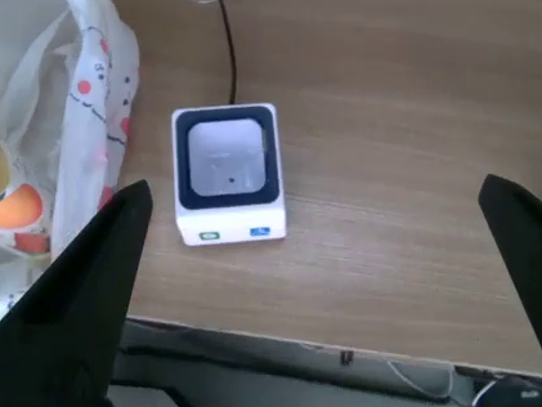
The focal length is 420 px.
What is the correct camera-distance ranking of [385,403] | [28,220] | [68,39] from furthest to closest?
[385,403], [68,39], [28,220]

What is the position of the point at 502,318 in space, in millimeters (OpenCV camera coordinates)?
(197, 98, 350)

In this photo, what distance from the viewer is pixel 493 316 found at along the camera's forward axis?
1.150 ft

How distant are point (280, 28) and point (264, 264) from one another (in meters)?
0.26

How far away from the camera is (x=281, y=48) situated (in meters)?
0.46

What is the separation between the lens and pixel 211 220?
0.35m

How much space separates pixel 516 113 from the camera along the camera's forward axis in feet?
1.40

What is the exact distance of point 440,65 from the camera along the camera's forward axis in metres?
0.45

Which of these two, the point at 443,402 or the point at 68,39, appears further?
the point at 443,402

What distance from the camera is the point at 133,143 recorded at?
421 mm

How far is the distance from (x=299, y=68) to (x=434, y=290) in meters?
0.26

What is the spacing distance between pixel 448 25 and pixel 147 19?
13.38 inches

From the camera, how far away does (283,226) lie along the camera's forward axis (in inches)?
13.93

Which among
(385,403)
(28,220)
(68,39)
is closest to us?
(28,220)

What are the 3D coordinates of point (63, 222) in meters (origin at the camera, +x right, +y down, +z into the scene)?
(-0.145, 0.013, 0.295)

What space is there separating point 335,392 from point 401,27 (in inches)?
32.75

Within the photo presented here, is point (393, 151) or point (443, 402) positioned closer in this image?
point (393, 151)

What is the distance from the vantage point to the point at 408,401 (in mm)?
985

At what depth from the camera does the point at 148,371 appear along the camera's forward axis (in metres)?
1.00

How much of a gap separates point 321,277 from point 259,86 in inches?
8.03

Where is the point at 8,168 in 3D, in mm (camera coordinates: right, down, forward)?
(-172, -23, 278)

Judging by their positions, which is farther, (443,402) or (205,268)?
(443,402)

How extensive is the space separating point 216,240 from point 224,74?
0.18 m
